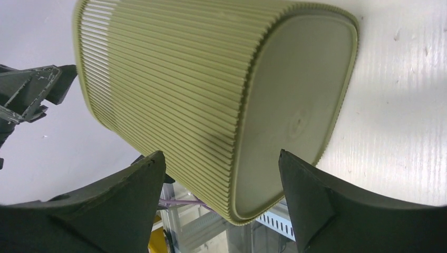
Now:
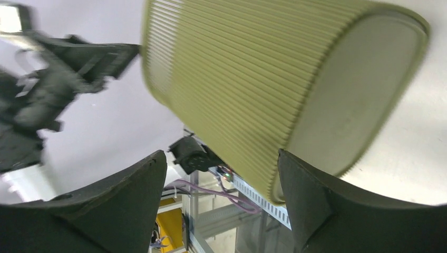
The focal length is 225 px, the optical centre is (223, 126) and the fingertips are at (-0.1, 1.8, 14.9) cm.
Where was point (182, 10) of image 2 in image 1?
[109, 27]
